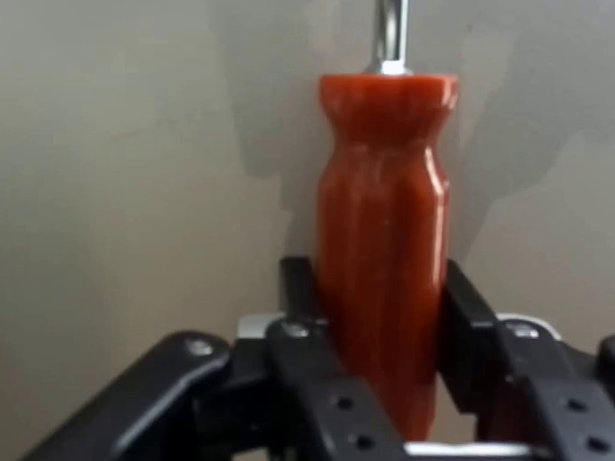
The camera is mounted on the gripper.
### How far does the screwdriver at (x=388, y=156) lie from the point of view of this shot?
It's roughly 141 mm from the lens.

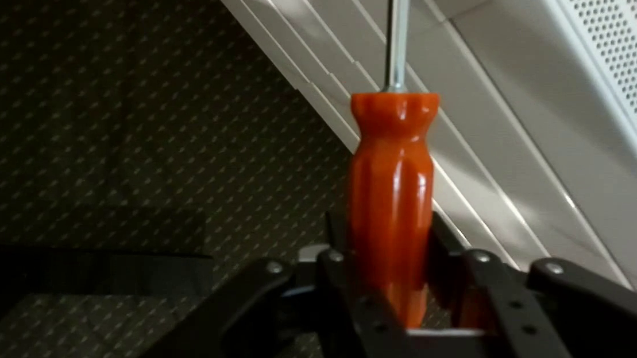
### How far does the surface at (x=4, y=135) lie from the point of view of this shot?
It's roughly 692 mm from the lens.

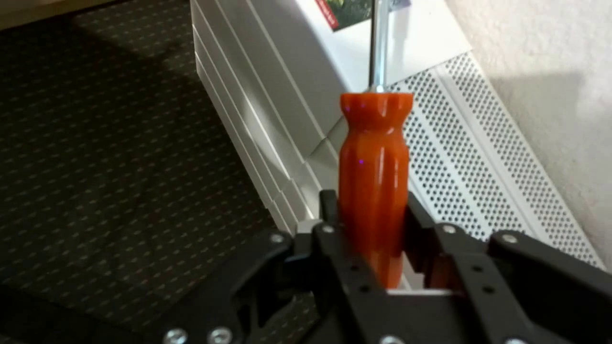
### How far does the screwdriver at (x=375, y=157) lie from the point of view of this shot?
It's roughly 138 mm from the lens.

